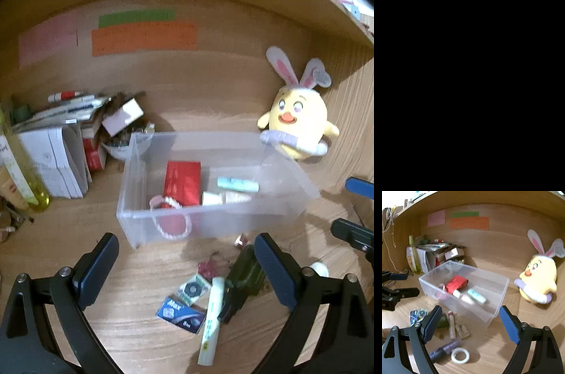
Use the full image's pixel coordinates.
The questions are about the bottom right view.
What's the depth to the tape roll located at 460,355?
Looks like 14.5 cm.
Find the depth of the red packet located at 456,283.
About 31.9 cm.
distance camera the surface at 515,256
I'd estimate 34.4 cm.
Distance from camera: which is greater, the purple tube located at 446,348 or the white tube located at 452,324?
The more distant is the white tube.
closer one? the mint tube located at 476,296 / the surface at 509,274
Looks like the mint tube located at 476,296.
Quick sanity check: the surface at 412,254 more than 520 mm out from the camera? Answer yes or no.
no
